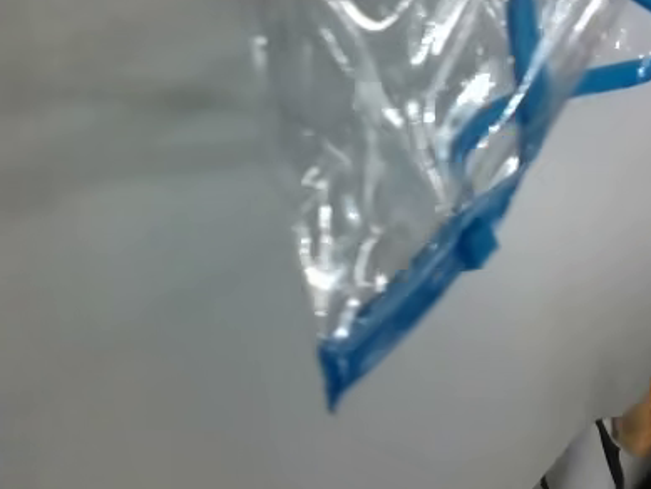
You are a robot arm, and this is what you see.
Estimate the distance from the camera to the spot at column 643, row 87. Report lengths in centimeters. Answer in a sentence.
That's 44.9 centimeters.

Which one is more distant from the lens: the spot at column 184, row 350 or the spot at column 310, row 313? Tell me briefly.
Looks like the spot at column 310, row 313.

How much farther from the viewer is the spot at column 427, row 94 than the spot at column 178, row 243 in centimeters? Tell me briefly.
By about 7.0 centimeters.

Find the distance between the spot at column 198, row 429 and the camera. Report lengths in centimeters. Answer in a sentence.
I'd say 25.7 centimeters.

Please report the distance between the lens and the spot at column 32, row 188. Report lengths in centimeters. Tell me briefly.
20.2 centimeters, roughly.

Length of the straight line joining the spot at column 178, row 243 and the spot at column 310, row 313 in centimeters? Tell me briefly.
Roughly 6.0 centimeters in a straight line.

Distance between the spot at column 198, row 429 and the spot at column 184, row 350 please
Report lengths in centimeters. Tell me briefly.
roughly 2.3 centimeters

